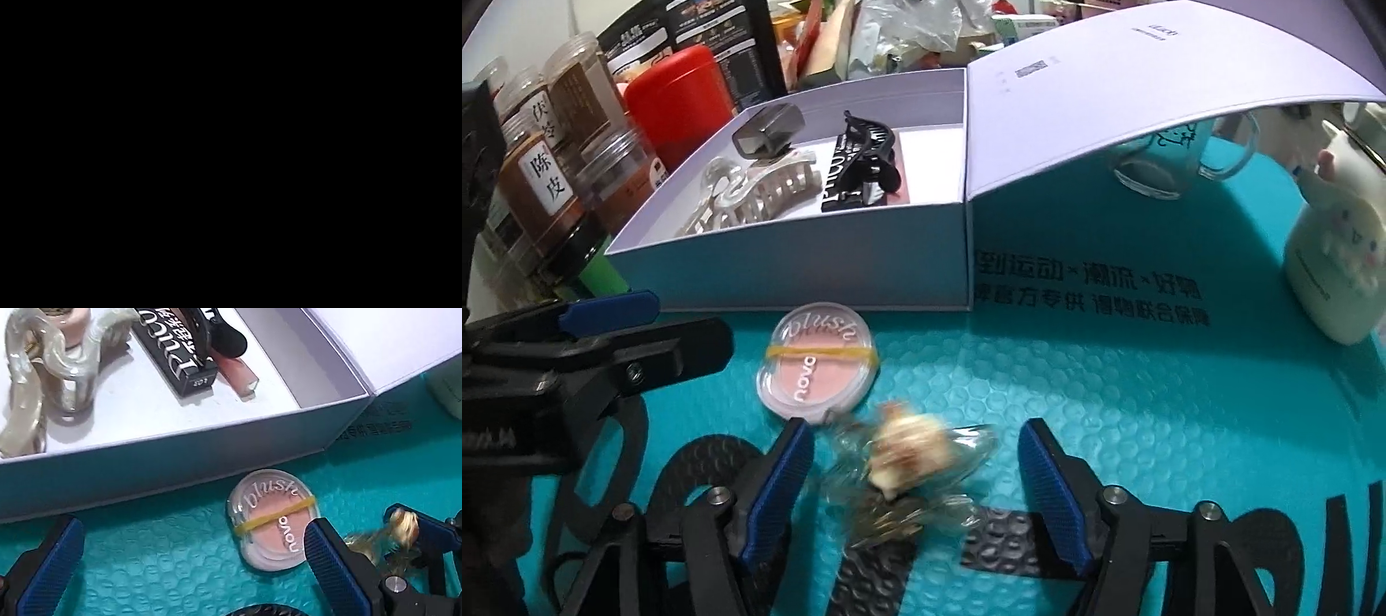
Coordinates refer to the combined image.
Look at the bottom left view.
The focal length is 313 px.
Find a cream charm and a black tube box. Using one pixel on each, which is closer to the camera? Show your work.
Cream charm: at (404, 526), depth ~ 13.8 cm
Black tube box: at (162, 348), depth ~ 19.7 cm
Compare the depths: 13.8 < 19.7
Closer: cream charm
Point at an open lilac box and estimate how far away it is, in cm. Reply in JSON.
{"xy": [142, 465], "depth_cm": 12.8}
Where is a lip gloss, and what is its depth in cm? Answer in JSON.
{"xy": [239, 371], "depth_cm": 20.6}
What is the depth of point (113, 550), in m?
0.139
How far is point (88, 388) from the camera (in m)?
0.158
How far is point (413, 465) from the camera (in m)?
0.214
